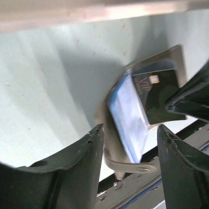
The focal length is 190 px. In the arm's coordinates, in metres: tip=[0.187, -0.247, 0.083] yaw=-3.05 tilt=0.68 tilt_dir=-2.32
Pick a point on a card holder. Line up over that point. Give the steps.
Card holder: pixel (127, 108)
Spot straight below the gripper: (94, 96)
Gap right in the image ~ 0.035 m
Gap up in the image ~ -0.019 m
Image right, in the arm's axes = (cos(yaw), sin(yaw)) = (cos(-3.05), sin(-3.05)) = (-0.996, -0.091)
Image up, in the arm's axes = (-sin(yaw), cos(yaw)) = (0.091, -0.996)
Move = gap right * image right + gap up * image up = 0.035 * (-0.996, -0.091) + (-0.019) * (0.091, -0.996) = (-0.037, 0.016) m
Target = tip + move = (0.187, -0.247) + (-0.037, 0.016) = (0.150, -0.231) m
Distance to move = sqrt((-0.037)**2 + 0.016**2) = 0.040 m
Lined up before the move (within 0.02 m)? 0.040 >= 0.02, so no
